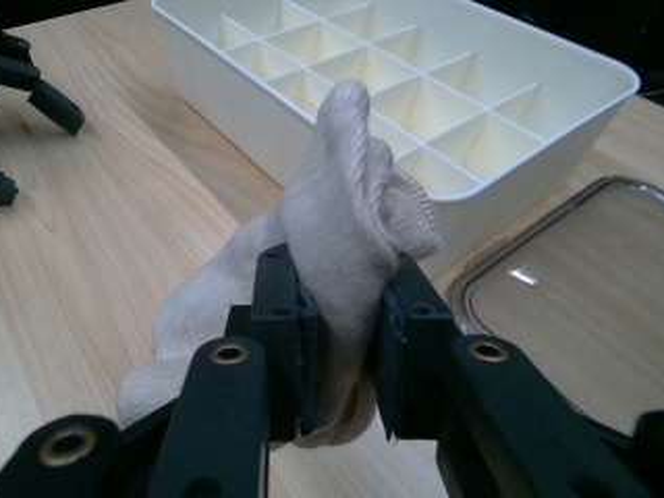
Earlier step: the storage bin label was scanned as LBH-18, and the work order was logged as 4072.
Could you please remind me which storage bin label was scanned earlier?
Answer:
The storage bin label scanned earlier was LBH-18.
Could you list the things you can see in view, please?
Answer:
I can see a black gripper, a piece of light grey fabric, a white box with compartments, a clear lid-like object and some black mechanical parts at the left.
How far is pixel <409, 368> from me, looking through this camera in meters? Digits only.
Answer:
0.075
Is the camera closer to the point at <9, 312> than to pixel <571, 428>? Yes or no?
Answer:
no
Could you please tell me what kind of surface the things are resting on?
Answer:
They are on a light surface with a wood grain.
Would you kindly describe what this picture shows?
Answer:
A black gripper holds a light grey, sock-like piece of fabric in front of a white divided box, with a clear lid-like object lying to the right on a wood-grain surface.
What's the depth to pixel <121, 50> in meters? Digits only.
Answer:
0.430
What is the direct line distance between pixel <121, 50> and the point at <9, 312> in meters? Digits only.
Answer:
0.307
